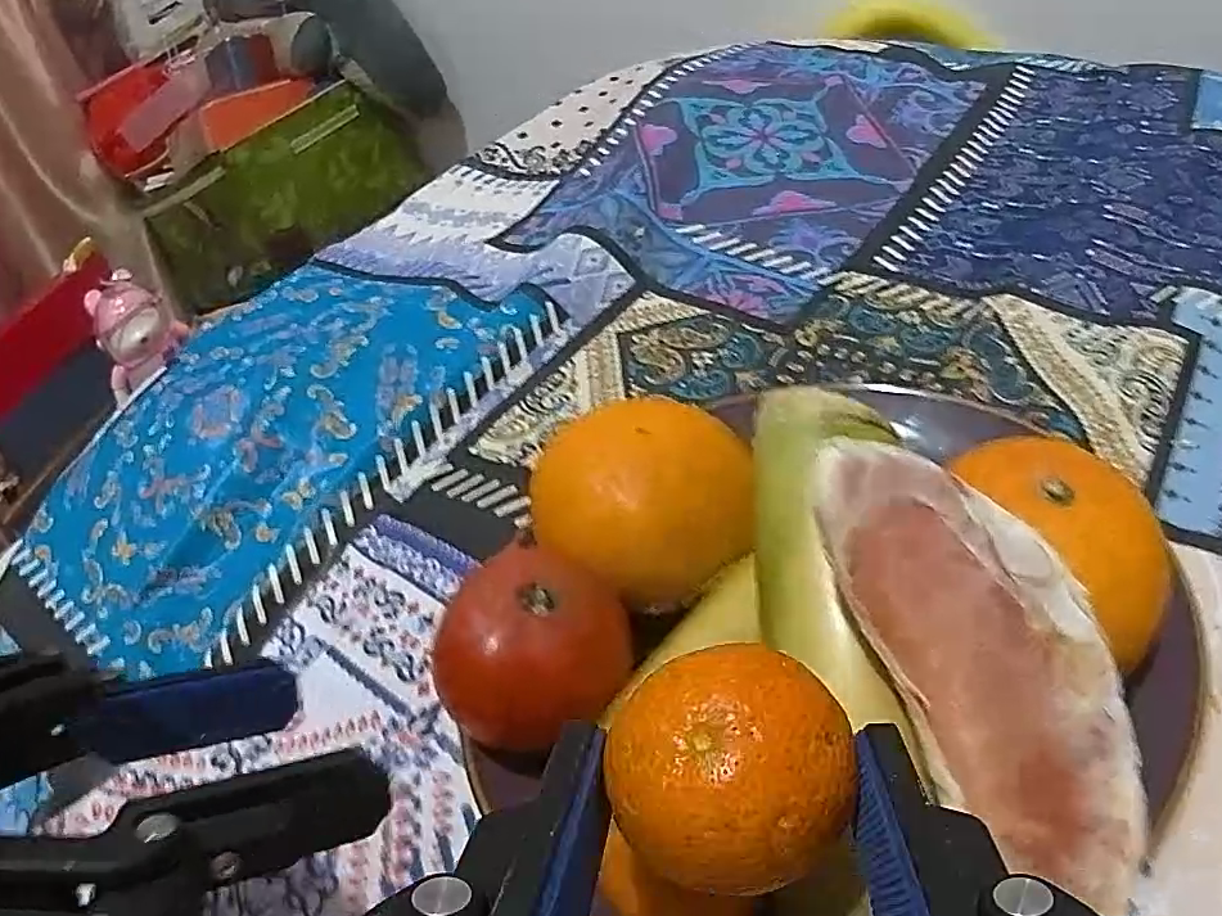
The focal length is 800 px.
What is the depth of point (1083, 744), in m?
0.13
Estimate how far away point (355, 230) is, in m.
1.32
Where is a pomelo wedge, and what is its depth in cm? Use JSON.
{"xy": [991, 657], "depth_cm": 13.1}
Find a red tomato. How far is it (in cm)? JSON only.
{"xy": [531, 646], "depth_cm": 16.7}
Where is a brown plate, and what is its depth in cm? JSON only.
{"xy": [1184, 682], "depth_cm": 16.5}
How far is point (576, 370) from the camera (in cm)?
32.3
